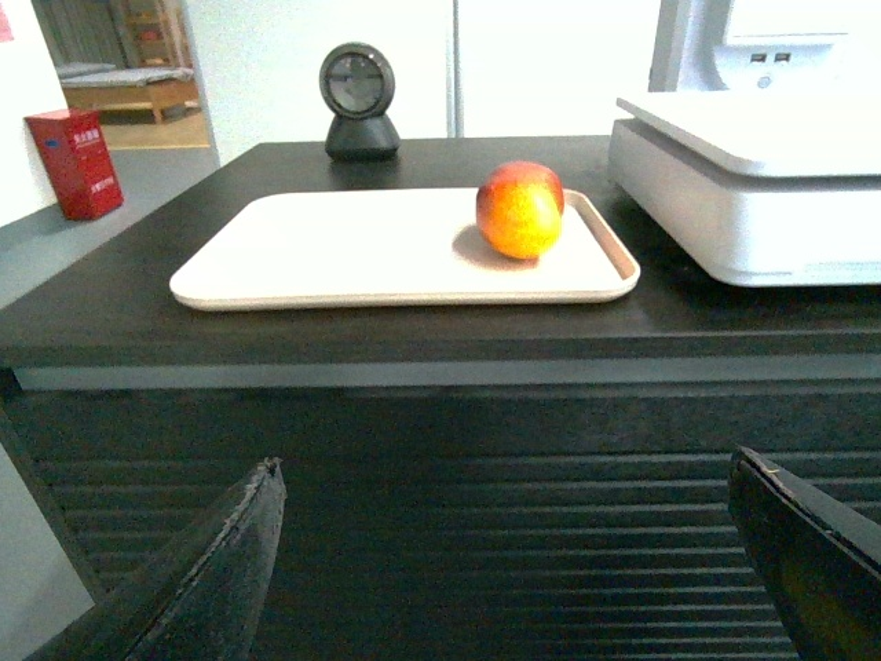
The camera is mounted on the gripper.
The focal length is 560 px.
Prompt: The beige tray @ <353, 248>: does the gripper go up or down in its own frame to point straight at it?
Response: Down.

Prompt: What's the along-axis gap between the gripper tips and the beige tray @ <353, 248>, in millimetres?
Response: 343 millimetres.

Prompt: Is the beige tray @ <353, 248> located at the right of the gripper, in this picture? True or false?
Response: False.

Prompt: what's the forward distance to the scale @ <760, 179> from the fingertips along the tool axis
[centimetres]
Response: 23.8 centimetres.

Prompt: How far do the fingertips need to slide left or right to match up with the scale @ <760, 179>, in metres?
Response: Right: 0.166 metres.

